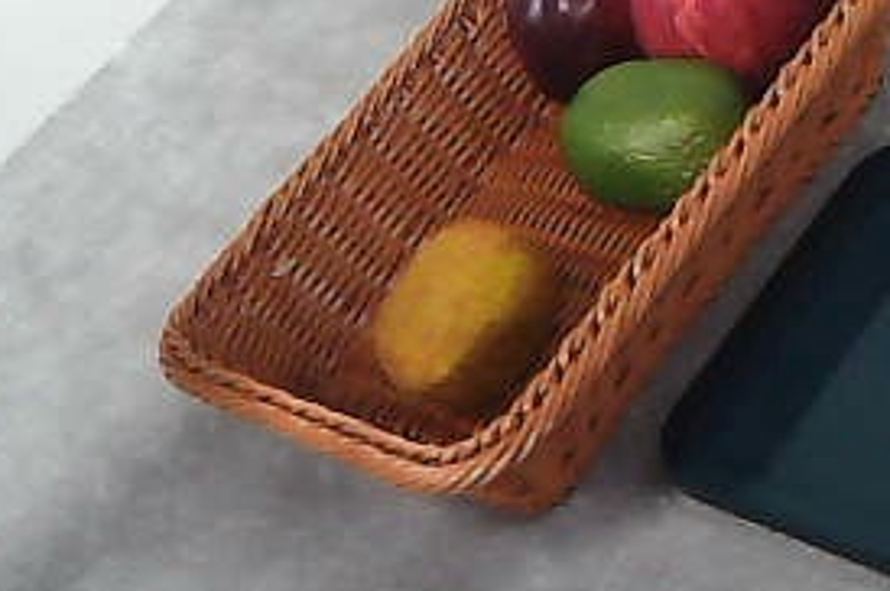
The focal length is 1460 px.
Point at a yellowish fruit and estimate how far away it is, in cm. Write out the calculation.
Position in the image: (472, 313)
Edge pixels: (409, 399), (527, 232)
Size in pixels = √((527 - 409)² + (399 - 232)²) = 204 px
Real size ≈ 7.2 cm
Distance = focal length × real size / size in pixels = 1460 × 7.2 / 204 = 51.5 cm
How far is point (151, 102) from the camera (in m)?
0.82
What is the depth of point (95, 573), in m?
0.58
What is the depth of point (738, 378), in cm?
49.3
